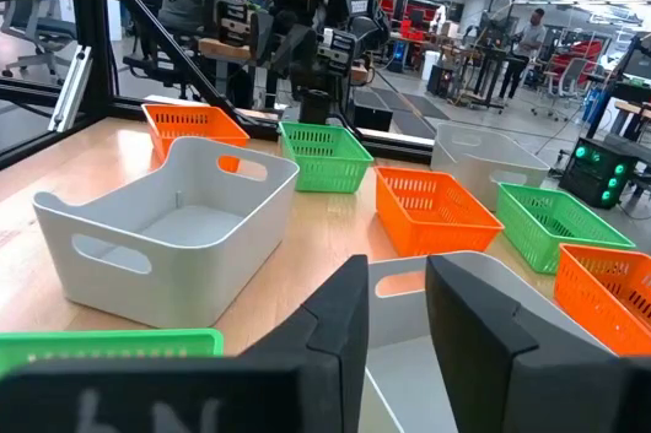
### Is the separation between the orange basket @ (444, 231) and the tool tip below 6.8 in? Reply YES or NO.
NO.

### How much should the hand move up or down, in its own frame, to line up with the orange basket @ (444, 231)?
Down by 4.2 in.

